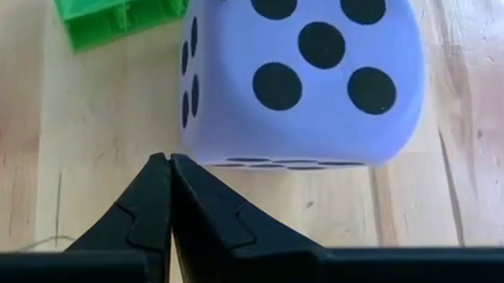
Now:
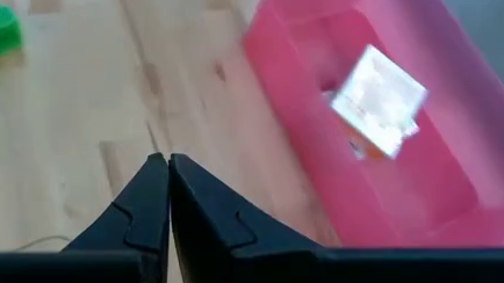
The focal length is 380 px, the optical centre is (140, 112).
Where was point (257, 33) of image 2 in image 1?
out of view
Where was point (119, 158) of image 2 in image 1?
[391, 178]
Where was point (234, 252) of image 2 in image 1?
on the gripper
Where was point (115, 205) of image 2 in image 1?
on the gripper
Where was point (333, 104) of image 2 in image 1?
out of view
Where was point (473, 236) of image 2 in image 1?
out of view
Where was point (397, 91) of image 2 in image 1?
out of view
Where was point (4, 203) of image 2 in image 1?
hidden
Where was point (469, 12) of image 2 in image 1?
out of view
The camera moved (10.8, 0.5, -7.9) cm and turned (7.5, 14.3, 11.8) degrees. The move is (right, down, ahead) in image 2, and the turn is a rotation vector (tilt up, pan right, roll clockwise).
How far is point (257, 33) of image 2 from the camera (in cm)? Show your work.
Match in image 1: out of view, so can't triangulate
Depth ~ 34.1 cm
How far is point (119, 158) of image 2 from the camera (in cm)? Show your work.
Match in image 1: (391, 178)
Lens distortion: small
Corrected for the turn = (391, 178) rotated by (-7.5, -14.3, -11.8) degrees = (288, 180)
Shift in x = 288 - 119 = 169 px
Pixels from centre = 288 - 140 = 148 px
Depth = (focal length * move right - pixels from centre * move ahead) / shift = (380 * 10.8 - 148 * (-7.9)) / 169 = (4104 - (-1169.2)) / 169 = 5273.2 / 169 = 31.2 cm
